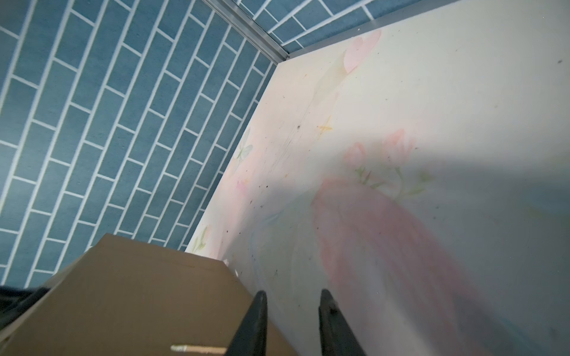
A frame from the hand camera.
Prompt: If I'm looking through this camera, how far away is the surface at (354, 155)? Use cm. Just the number.
Response: 18.5

Prompt: If I'm looking through this camera, how far away is the surface at (257, 149)? Use cm. Just the number.
Response: 39.5

Prompt: If I'm looking through this camera, how far away is the surface at (224, 98)? Use cm. Just the number.
Response: 53.5

Prompt: If I'm looking through this camera, how far away is the surface at (69, 288)? Use cm. Just the number.
Response: 13.5

